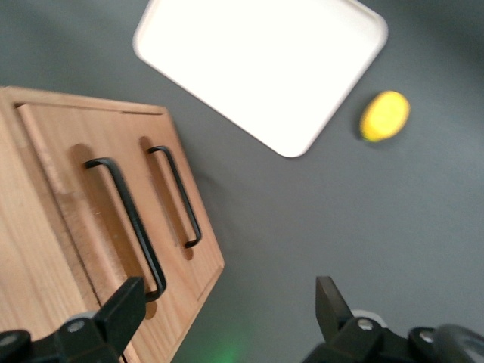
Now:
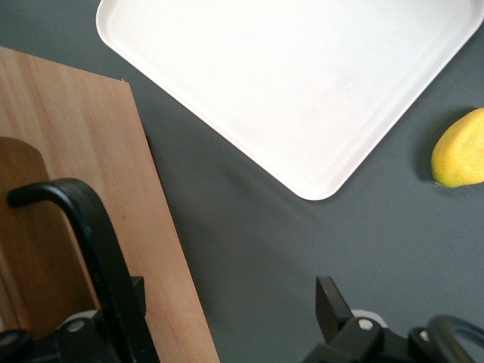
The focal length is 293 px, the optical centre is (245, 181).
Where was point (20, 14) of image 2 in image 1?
[76, 42]
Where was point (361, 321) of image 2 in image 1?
on the gripper
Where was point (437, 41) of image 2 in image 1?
[360, 52]
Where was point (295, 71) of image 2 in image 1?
[274, 74]
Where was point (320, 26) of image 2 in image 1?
[288, 44]
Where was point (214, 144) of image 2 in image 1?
[223, 125]
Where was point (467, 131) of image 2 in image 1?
[378, 107]
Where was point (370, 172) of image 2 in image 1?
[326, 137]
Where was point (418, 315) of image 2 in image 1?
[364, 229]
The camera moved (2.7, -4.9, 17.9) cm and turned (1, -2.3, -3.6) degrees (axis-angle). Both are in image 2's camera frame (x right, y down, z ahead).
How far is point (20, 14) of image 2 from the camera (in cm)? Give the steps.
In image 1: (76, 42)
Lens distortion: small
With the camera's turn undone = (76, 42) rotated by (-1, 2.3, 3.6) degrees = (101, 41)
Parallax in x = 101 - 20 = 81 px
Pixels from centre = 101 - 245 = -144 px
Depth = (focal length * move right - pixels from centre * move ahead) / parallax = (293 * 2.7 - (-144) * 17.9) / 81 = (791.1 - (-2577.6)) / 81 = 3368.7 / 81 = 41.6 cm
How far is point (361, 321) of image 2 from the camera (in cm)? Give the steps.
In image 1: it moves with the camera, so can't triangulate
Depth: about 9.6 cm
